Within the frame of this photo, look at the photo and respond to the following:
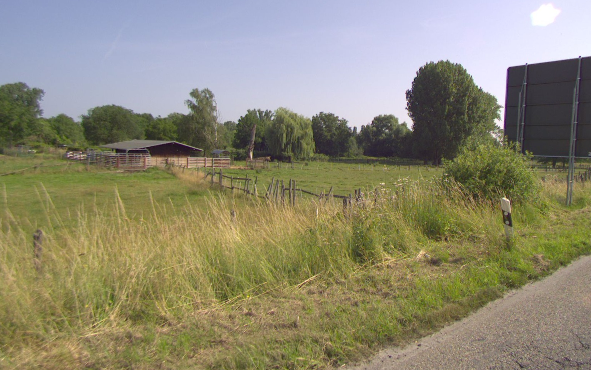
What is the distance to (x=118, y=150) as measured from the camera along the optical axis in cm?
6156

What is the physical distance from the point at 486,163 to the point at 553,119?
533cm

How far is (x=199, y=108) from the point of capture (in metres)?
73.0

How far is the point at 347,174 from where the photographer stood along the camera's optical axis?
2322 inches

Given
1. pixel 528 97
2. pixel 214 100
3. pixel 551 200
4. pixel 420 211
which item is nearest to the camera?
pixel 420 211

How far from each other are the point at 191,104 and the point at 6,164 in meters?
31.6

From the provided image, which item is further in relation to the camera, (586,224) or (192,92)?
(192,92)

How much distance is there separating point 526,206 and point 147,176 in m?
38.1

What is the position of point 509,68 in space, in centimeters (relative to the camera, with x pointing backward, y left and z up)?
(-1473, -856, 449)

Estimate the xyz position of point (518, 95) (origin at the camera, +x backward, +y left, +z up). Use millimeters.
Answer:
(-14616, -8845, 3405)

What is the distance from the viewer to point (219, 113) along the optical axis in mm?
72282

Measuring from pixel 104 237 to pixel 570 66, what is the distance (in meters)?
16.7

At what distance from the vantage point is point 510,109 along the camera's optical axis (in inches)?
582

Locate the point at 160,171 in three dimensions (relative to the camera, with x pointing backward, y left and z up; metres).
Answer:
(-48.03, 16.77, 1.63)

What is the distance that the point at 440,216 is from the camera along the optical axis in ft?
26.8

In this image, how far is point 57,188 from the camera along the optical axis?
29.3 m

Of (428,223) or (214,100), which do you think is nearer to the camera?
(428,223)

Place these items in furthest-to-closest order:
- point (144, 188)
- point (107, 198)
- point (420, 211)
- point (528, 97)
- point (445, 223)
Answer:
point (144, 188)
point (107, 198)
point (528, 97)
point (420, 211)
point (445, 223)

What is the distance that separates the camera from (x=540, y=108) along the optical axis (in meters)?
14.0

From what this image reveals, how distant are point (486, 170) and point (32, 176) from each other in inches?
1615

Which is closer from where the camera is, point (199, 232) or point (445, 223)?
point (445, 223)

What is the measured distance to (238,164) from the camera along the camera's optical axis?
71.8 metres

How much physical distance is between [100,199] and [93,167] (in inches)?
1155
